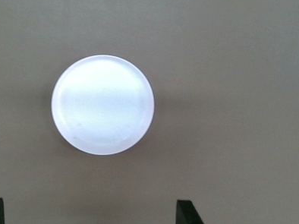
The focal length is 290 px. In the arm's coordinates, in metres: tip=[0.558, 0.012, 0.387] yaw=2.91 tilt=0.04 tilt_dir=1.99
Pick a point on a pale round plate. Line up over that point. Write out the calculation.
Pale round plate: pixel (102, 103)
Spot straight below the gripper: (98, 100)
Error right in the picture ≈ 0.007 m
Error up in the picture ≈ -0.005 m
Picture right, in the arm's axes = (cos(yaw), sin(yaw)) = (cos(2.91), sin(2.91)) = (-0.973, 0.230)
Picture up, in the arm's axes = (-sin(yaw), cos(yaw)) = (-0.230, -0.973)
Move = error right × picture right + error up × picture up = 0.007 × (-0.973, 0.230) + (-0.005) × (-0.230, -0.973) = (-0.006, 0.006) m
Goal = tip + move = (0.558, 0.012) + (-0.006, 0.006) = (0.552, 0.018) m
Distance to move = √((-0.006)² + 0.006²) = 0.008 m
Already lined up (within 0.02 m)? 0.008 < 0.02, so yes
